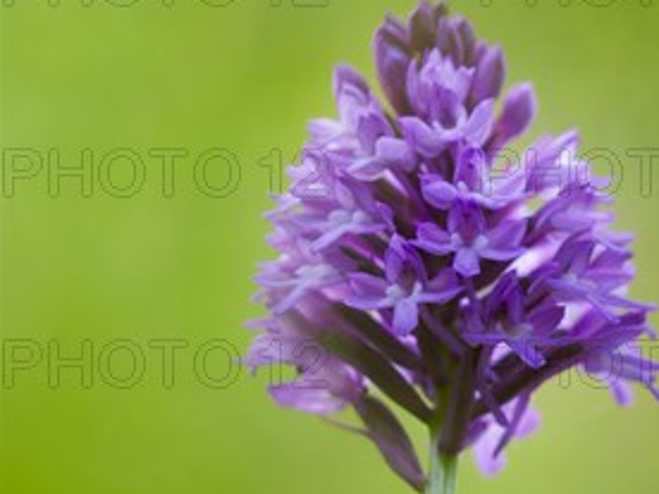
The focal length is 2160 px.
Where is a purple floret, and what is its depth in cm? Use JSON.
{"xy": [445, 256], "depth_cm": 25.0}
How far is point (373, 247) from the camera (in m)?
0.252
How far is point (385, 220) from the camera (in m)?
0.248
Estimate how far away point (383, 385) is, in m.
0.260
